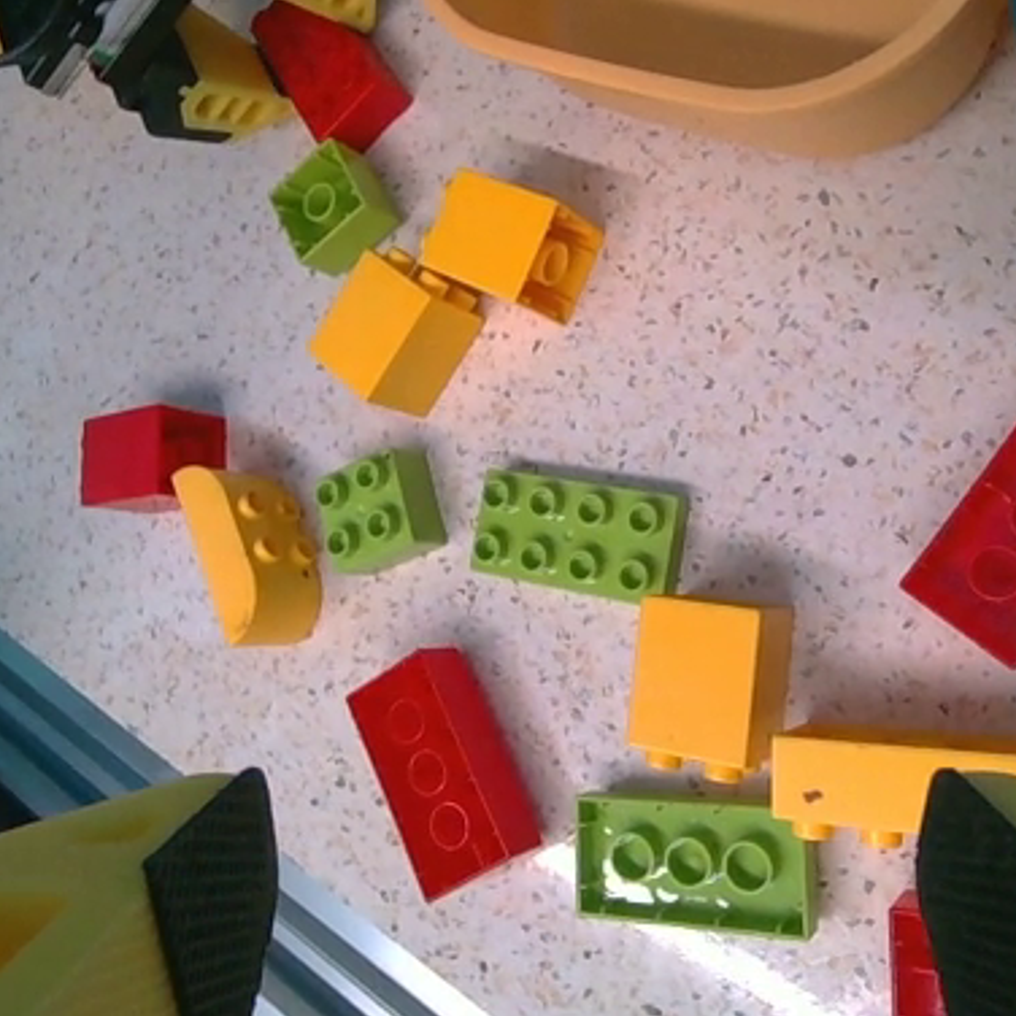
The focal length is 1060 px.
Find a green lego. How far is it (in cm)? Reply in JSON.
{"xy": [698, 863], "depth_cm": 27.6}
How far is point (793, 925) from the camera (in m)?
0.261
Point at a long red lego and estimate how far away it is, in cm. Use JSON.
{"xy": [441, 766], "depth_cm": 29.9}
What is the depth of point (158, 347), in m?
0.408
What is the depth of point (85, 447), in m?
0.375
